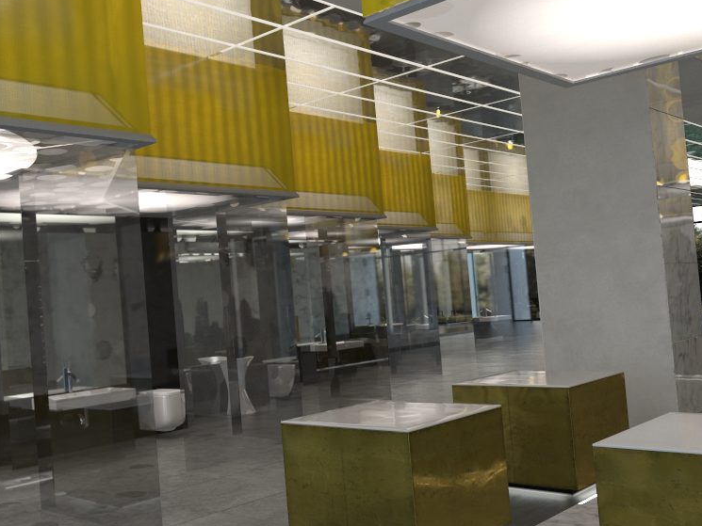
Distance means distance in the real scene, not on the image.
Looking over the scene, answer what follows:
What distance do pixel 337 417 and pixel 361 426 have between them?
614 mm

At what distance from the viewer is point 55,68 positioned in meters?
6.83

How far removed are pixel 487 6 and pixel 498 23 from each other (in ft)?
1.52

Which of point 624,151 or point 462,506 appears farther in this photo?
point 624,151

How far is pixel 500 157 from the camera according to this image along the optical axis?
24546mm

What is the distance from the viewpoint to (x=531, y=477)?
9.10 metres

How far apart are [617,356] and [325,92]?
6.52 meters

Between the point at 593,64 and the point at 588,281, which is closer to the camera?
the point at 593,64

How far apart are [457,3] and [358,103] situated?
10.1m

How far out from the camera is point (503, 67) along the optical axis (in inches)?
299

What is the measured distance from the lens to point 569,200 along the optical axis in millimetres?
12067

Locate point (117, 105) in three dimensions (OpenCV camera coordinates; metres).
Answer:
(-2.18, -1.50, 7.37)

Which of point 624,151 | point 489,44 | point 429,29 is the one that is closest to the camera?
point 429,29

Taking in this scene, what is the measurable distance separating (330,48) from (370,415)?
262 inches

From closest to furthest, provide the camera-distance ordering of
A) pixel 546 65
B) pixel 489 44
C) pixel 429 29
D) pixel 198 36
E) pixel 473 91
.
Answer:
pixel 429 29 → pixel 489 44 → pixel 546 65 → pixel 198 36 → pixel 473 91

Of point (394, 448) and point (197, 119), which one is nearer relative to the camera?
point (394, 448)

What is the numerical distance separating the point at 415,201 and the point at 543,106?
32.0 feet

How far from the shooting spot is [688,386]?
1173 cm

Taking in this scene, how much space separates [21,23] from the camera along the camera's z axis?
21.6 ft

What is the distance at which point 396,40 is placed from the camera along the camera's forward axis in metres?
12.3

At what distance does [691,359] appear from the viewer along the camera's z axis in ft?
39.1

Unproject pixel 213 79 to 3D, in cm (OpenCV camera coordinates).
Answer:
(-197, -267, 1161)

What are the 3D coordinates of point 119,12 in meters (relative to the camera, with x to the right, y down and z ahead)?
(-2.19, -2.42, 7.50)
